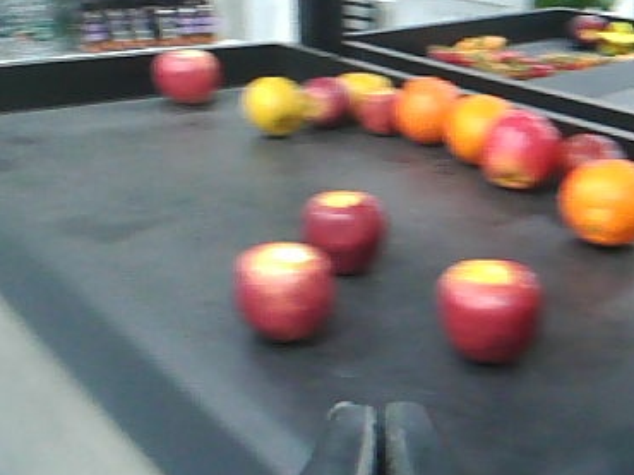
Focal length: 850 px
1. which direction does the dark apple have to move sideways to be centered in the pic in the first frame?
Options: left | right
left
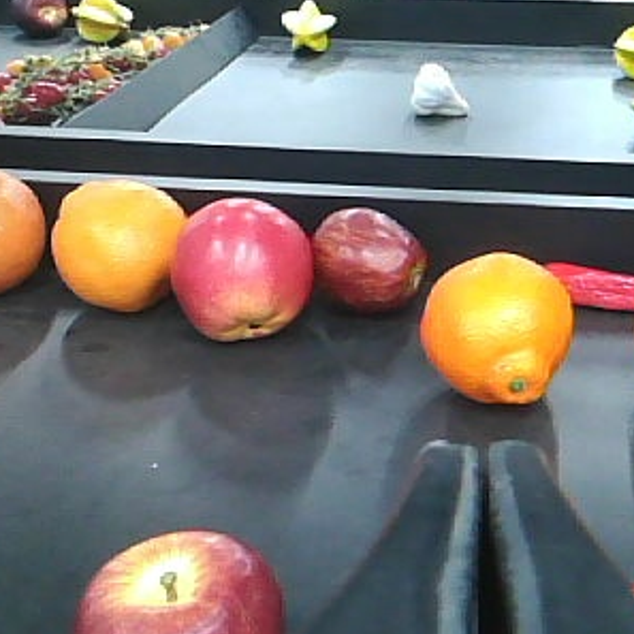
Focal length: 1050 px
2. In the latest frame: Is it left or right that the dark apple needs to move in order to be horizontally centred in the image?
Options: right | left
right
